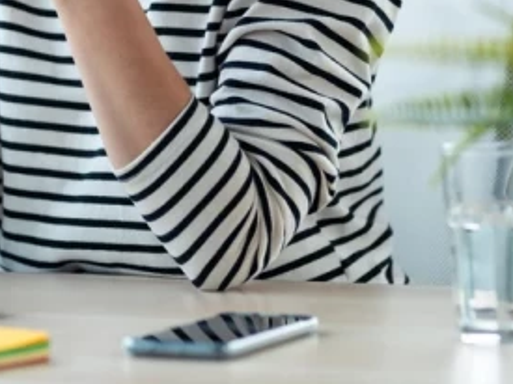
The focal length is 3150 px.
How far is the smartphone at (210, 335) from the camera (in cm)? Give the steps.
Edge pixels: (136, 336), (307, 335)
True size across the line of sight ≈ 10.0 cm
Apparent size = √((307 - 136)² + (336 - 335)²) = 171 px
Depth = focal length × true size / apparent size = 3150 × 10.0 / 171 = 184.2 cm
